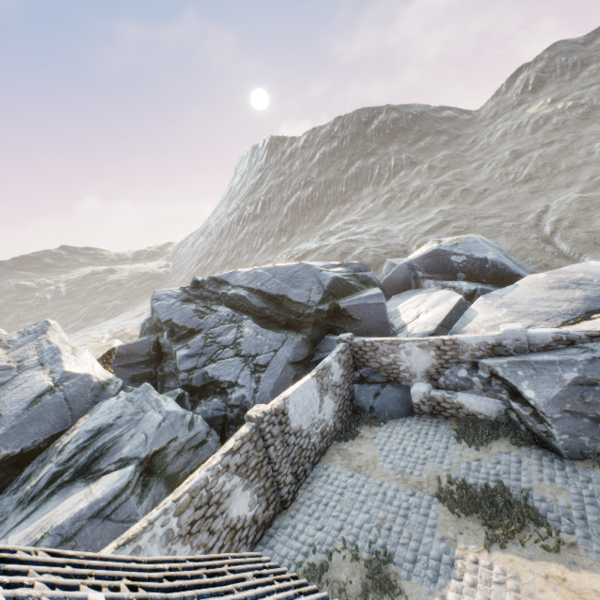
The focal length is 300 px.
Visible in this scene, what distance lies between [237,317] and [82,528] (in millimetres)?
10129

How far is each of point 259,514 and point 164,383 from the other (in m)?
11.5

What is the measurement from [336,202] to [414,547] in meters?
78.5

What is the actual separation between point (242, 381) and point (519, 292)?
46.1 ft

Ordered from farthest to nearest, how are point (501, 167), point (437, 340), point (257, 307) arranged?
1. point (501, 167)
2. point (257, 307)
3. point (437, 340)

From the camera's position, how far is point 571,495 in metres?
7.63

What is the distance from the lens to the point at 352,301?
51.9 ft

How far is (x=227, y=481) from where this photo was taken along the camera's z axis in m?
7.88

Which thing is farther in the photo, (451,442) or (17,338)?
(17,338)

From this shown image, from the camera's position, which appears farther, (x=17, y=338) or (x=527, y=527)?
(x=17, y=338)

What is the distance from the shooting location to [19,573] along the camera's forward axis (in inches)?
97.8

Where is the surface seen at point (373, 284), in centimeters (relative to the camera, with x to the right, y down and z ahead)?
(499, -105, 2036)

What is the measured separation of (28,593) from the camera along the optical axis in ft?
7.45

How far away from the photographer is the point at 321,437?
11273 millimetres

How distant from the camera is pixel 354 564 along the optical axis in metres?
7.32

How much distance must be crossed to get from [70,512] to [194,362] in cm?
695

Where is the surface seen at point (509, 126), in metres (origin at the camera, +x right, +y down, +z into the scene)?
(45.66, -37.90, 65.38)

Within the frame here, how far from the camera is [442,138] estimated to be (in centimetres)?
7656

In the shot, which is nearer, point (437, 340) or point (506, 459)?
point (506, 459)

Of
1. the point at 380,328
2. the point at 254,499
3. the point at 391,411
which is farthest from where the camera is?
the point at 380,328

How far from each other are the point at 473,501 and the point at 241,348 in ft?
34.2

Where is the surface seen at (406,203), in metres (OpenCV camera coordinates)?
(20.44, -18.46, 57.62)

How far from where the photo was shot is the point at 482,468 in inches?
356
